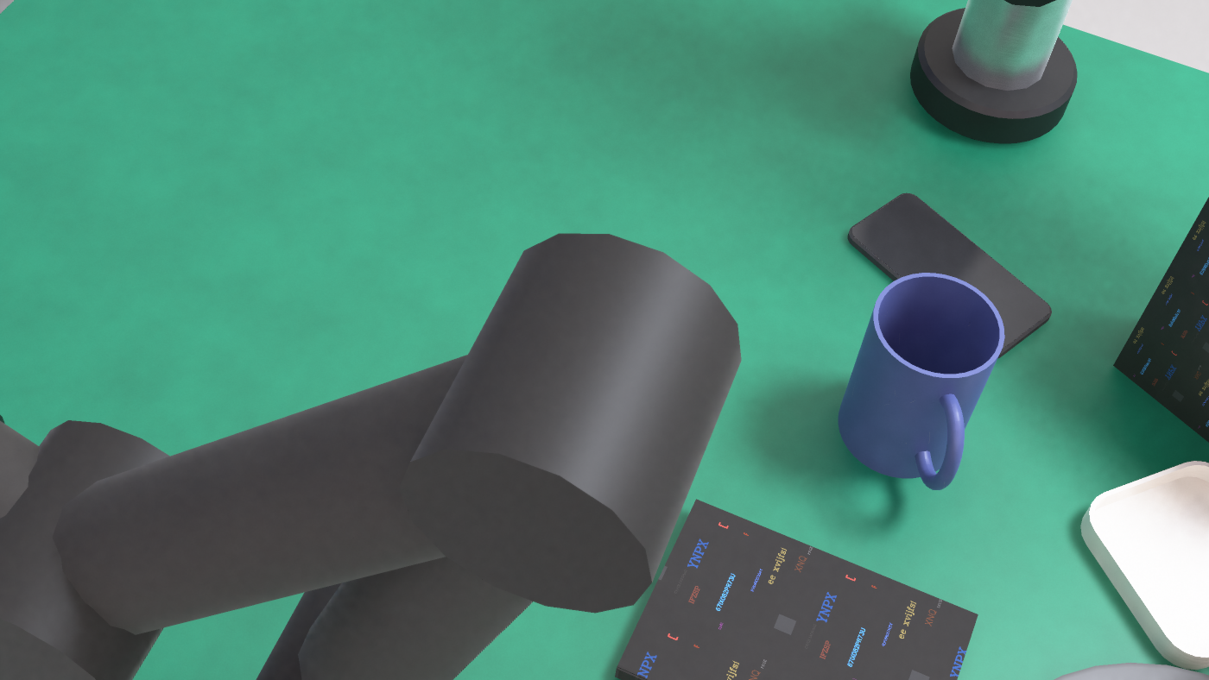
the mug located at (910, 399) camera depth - 0.956m
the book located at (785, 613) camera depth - 0.945m
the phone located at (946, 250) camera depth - 1.132m
